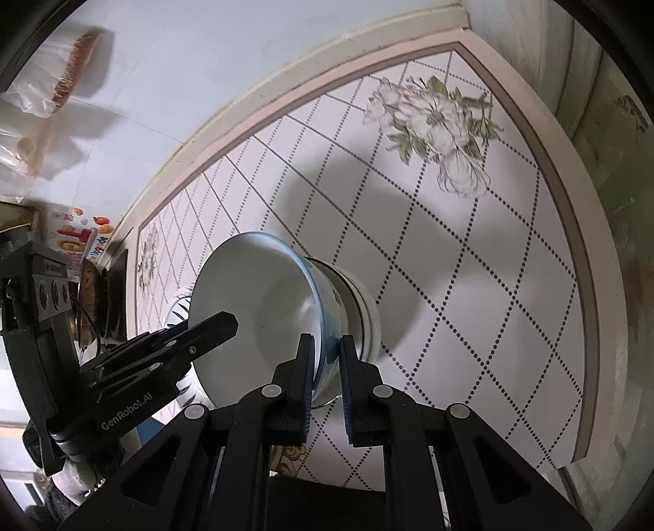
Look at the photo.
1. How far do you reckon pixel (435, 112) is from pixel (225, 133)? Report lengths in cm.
That's roughly 35.4 cm.
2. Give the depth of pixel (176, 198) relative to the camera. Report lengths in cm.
Approximately 45.1 cm.
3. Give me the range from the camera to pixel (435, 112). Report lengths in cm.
Around 20.8 cm.
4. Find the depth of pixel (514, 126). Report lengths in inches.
Around 6.5 in.
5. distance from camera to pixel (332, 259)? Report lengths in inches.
I'd say 9.8 in.
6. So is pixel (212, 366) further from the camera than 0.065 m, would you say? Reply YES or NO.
YES
